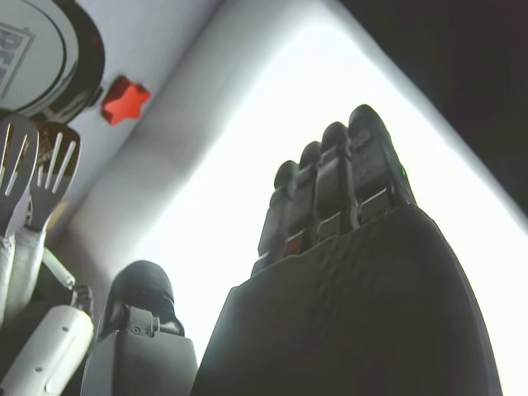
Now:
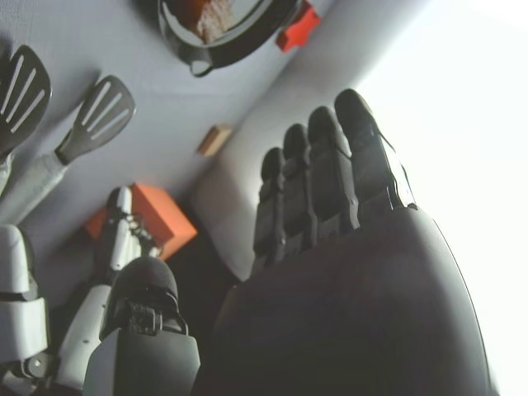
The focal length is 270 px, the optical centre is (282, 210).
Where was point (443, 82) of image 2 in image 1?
[279, 153]
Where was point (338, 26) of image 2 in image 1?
[177, 100]
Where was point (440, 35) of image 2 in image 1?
[269, 112]
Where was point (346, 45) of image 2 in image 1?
[187, 118]
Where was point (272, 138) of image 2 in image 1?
[125, 206]
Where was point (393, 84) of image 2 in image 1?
[237, 154]
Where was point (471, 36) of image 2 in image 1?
[294, 114]
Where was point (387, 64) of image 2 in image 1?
[228, 136]
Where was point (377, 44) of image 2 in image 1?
[216, 117]
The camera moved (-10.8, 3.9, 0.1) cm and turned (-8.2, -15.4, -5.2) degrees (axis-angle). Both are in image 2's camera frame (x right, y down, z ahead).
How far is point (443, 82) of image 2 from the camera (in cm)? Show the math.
Match in image 1: (279, 153)
Lens distortion: small
Without the rotation = (279, 153) rotated by (8.2, 15.4, 5.2) degrees = (362, 111)
Disparity in x = 362 - 443 = -81 px
Pixels from centre = 362 - 282 = 80 px
Depth = (focal length * move right - pixels from centre * move ahead) / disparity = (270 * (-10.8) - 80 * 0.1) / (-81) = (-2916 - 8) / (-81) = -2924 / (-81) = 36.1 cm
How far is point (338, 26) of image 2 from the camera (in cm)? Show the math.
Match in image 1: (177, 100)
Lens distortion: small
Without the rotation = (177, 100) rotated by (8.2, 15.4, 5.2) degrees = (262, 54)
Disparity in x = 262 - 338 = -76 px
Pixels from centre = 262 - 282 = -20 px
Depth = (focal length * move right - pixels from centre * move ahead) / disparity = (270 * (-10.8) - (-20) * 0.1) / (-76) = (-2916 - (-2)) / (-76) = -2914 / (-76) = 38.3 cm
